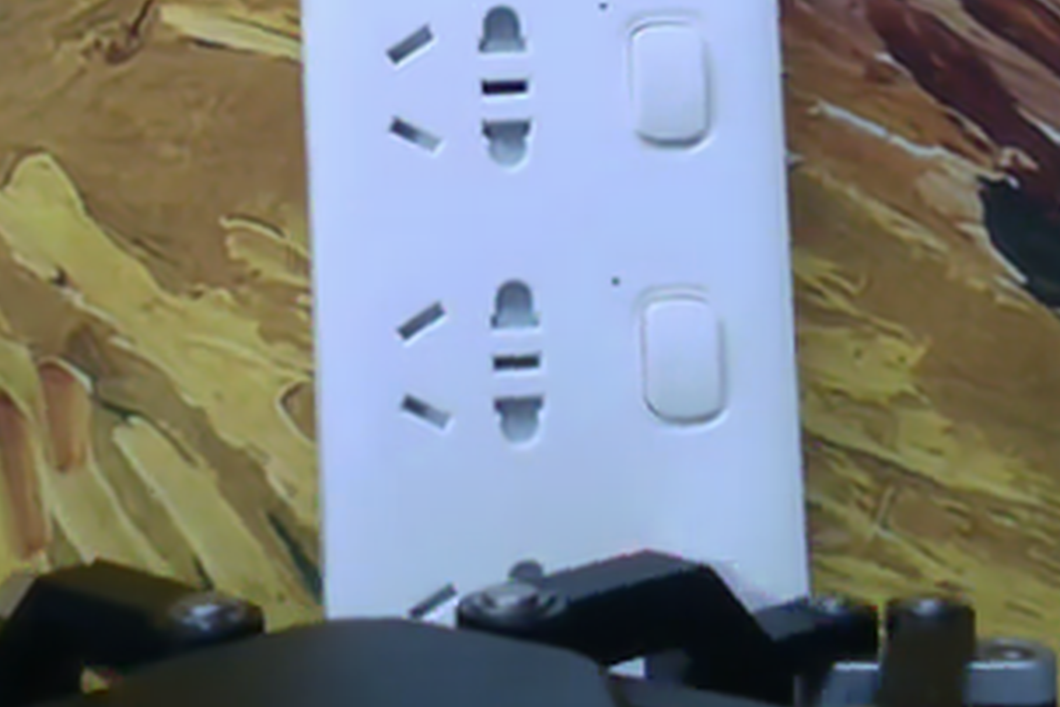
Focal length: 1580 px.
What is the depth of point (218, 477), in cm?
26.2
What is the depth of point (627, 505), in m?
0.239
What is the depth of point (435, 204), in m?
0.239
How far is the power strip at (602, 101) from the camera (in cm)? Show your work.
Actual size ≈ 7.1 cm
Endpoints: (308, 115), (776, 94)
Size in pixels = √((776 - 308)² + (115 - 94)²) = 468 px
Distance = focal length · actual size / size in pixels = 1580 · 7.1 / 468 = 24.0 cm
